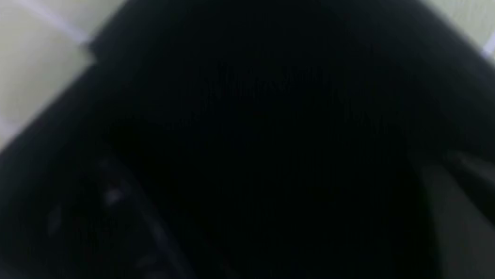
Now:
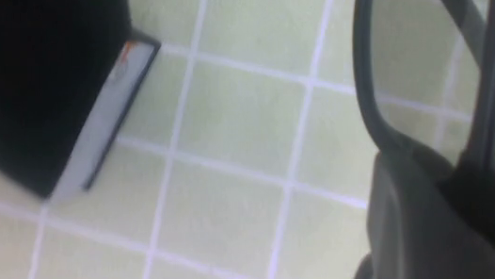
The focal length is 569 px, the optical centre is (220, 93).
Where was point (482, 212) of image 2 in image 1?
on the gripper
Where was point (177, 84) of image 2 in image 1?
out of view
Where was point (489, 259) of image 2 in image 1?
on the gripper
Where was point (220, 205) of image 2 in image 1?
out of view
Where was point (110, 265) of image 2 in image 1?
out of view
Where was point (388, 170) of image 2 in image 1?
on the gripper
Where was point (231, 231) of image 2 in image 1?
out of view
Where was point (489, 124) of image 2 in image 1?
out of view
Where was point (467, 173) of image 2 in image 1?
on the gripper
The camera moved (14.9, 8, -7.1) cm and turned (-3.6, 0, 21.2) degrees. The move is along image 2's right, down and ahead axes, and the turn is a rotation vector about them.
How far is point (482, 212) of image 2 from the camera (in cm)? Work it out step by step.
Same point in image 1: it moves with the camera, so can't triangulate
Depth ~ 10.7 cm
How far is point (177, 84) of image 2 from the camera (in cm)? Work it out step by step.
Same point in image 1: out of view, so can't triangulate
Depth ~ 23.7 cm
